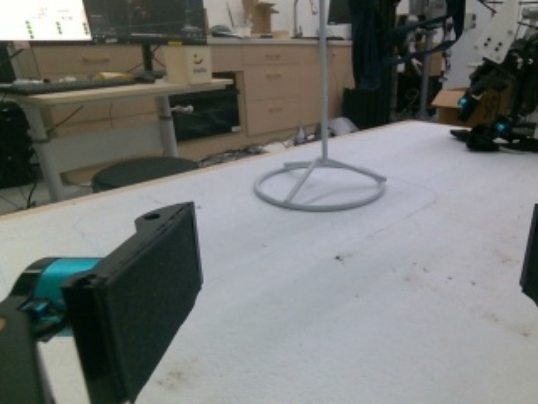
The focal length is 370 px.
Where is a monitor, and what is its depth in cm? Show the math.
Pixel: (126, 21)
Endpoints: (89, 21), (204, 21)
Span in the image = 204 - 89 = 115 px
True span: about 54.0 cm
Distance = focal length * true span / span in the image = 370 * 54.0 / 115 = 173.7 cm
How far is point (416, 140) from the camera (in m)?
0.577
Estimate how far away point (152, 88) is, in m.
1.385
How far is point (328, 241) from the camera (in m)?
0.279
